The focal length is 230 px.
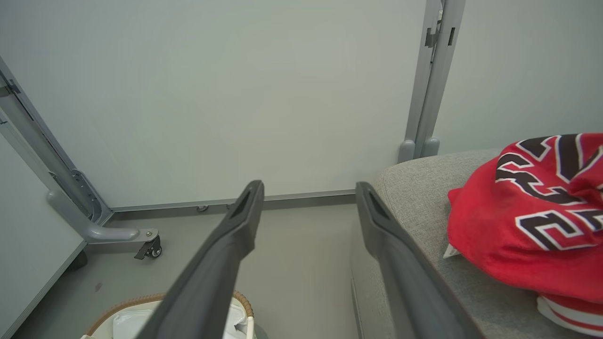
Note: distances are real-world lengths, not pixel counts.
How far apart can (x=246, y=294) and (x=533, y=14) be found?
2.908ft

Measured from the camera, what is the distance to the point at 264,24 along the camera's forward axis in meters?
0.469

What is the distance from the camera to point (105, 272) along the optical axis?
2.113 feet

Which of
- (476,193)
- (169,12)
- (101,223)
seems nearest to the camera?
(476,193)

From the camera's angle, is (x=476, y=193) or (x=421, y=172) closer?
(x=476, y=193)

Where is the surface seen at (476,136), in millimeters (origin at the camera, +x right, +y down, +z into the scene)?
(478, -89, 618)

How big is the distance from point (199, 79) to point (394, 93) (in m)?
0.463

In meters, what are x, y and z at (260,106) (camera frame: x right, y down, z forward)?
(-0.100, -0.154, 0.569)

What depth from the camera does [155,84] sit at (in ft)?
1.752

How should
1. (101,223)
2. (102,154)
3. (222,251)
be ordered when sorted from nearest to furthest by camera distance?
1. (222,251)
2. (102,154)
3. (101,223)

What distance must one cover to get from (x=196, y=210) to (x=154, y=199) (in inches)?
5.48

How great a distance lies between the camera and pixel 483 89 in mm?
544

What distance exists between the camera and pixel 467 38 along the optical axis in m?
0.485

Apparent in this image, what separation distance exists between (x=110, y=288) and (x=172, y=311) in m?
0.781

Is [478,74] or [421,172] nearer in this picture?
[421,172]

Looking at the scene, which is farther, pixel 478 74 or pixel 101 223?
pixel 101 223

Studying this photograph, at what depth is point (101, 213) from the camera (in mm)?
732

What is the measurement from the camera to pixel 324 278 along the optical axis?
56.8 cm

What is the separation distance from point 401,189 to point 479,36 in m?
0.429

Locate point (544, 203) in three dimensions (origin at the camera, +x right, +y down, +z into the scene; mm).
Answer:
(162, 23, 147)

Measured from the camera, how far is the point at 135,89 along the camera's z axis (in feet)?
1.766

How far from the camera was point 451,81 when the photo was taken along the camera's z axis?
1.764 feet

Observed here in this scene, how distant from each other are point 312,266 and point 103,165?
0.665 metres
